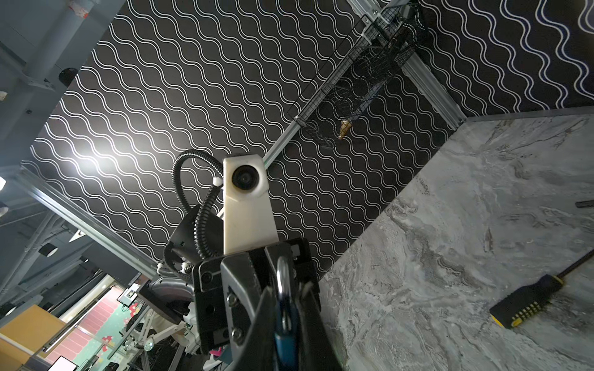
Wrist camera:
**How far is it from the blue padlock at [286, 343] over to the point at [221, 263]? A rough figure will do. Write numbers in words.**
Nine centimetres.

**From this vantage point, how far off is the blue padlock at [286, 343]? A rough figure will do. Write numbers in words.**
Seven centimetres.

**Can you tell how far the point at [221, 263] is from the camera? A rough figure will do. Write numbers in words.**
Fifteen centimetres.

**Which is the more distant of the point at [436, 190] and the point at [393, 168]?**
The point at [393, 168].

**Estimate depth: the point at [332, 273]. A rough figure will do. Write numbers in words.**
Sixty-seven centimetres.

